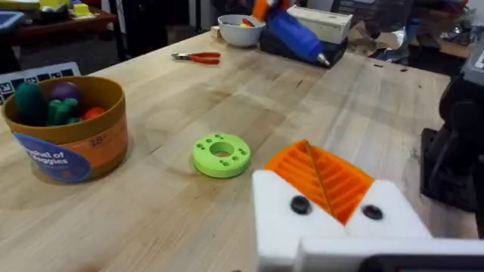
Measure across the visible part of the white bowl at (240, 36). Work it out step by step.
Physical size ≈ 12.4 cm
Edges: (220, 30), (261, 30)
Apparent size = 261 - 220 = 41 px
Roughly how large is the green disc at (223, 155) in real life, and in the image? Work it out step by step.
Physical size ≈ 8.4 cm
Edges: (193, 155), (249, 155)
Apparent size = 249 - 193 = 56 px
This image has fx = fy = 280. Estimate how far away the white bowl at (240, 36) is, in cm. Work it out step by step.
Distance = focal length · physical size / apparent size = 280 · 12.4 / 41 = 84.7 cm
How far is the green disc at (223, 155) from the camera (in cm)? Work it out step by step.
Distance = focal length · physical size / apparent size = 280 · 8.4 / 56 = 42.0 cm
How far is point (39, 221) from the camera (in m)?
0.322
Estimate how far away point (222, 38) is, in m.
0.935
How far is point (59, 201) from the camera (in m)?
0.348
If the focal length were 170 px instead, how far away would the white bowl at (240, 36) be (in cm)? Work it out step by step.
Distance = focal length · physical size / apparent size = 170 · 12.4 / 41 = 51.4 cm
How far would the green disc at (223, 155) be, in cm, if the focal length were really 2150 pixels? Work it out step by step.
Distance = focal length · physical size / apparent size = 2150 · 8.4 / 56 = 322.5 cm
